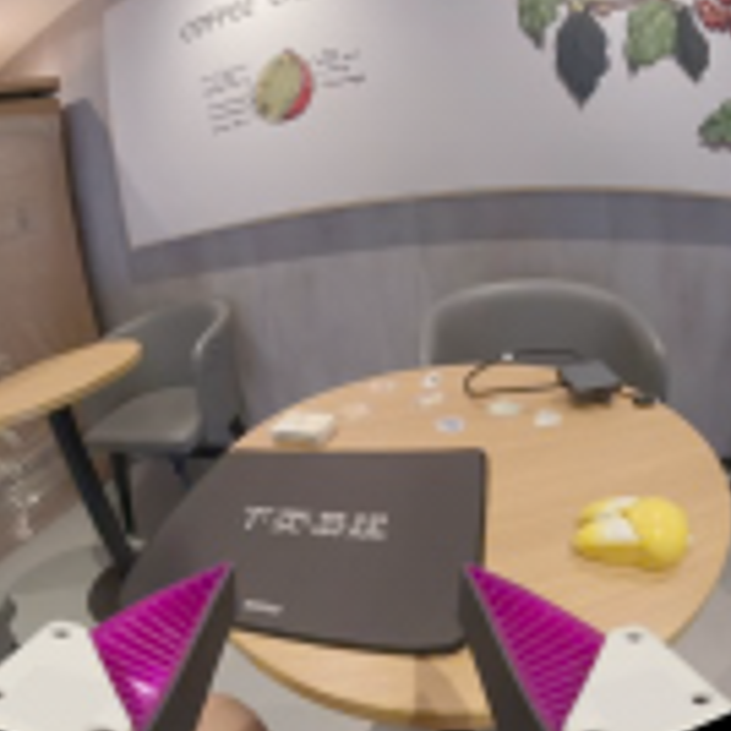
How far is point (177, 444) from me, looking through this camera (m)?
1.46 metres
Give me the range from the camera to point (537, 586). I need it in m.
0.30 metres
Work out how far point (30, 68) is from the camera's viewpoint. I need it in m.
1.45 metres
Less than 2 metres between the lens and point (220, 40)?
yes
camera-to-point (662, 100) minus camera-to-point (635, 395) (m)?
0.53 metres
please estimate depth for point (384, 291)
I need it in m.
1.62 metres
